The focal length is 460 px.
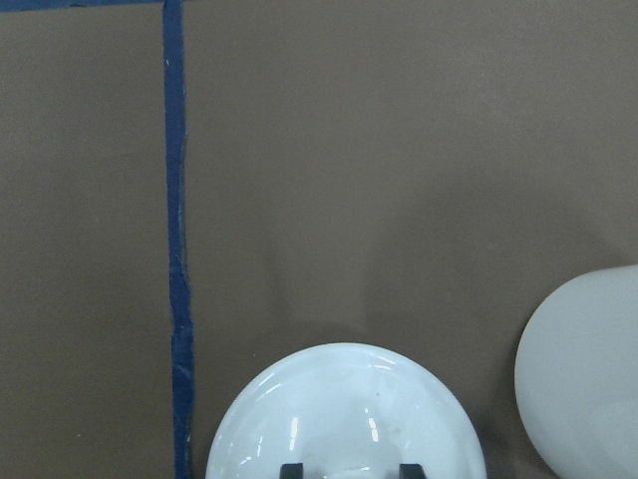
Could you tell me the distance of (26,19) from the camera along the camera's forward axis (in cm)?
22.0

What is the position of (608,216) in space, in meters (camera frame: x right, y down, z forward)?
(0.134, -0.012, 0.214)

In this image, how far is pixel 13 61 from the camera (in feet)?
0.71

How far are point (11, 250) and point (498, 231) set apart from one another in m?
0.22

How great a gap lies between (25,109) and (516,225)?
9.16 inches

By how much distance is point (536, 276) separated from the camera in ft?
0.69

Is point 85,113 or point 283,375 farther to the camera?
point 85,113

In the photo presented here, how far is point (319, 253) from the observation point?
208 mm

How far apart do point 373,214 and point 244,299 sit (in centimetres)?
6.9

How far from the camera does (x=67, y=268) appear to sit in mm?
204

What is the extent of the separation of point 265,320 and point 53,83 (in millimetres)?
149

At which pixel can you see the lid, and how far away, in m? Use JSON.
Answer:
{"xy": [344, 409], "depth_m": 0.185}

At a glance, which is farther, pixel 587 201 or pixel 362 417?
pixel 587 201

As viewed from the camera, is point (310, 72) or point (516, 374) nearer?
point (516, 374)

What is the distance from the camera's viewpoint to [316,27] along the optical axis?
0.22 m

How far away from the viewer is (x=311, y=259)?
207mm

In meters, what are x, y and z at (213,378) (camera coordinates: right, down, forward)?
(-0.045, 0.058, 0.199)

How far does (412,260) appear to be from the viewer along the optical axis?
20.9cm
